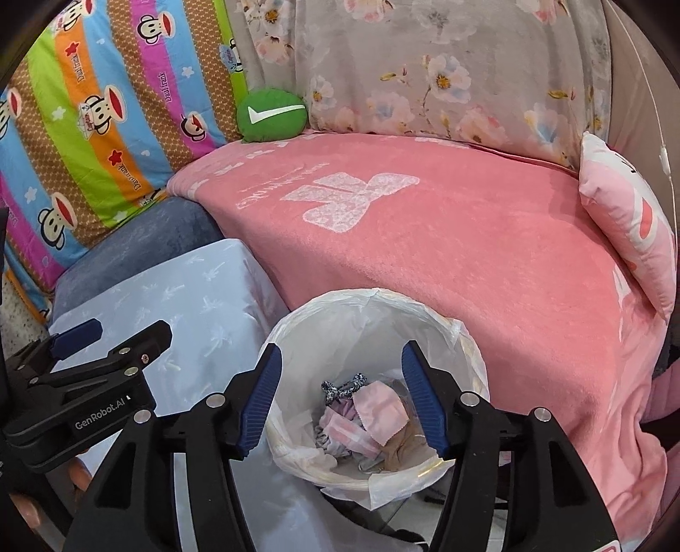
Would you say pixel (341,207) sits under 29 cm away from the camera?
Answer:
no
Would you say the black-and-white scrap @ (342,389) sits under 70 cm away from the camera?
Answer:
yes
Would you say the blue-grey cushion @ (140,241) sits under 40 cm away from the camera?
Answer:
no
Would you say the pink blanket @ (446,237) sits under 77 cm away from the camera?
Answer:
yes
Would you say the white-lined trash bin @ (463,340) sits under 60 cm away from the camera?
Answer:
yes
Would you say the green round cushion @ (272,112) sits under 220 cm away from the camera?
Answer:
yes
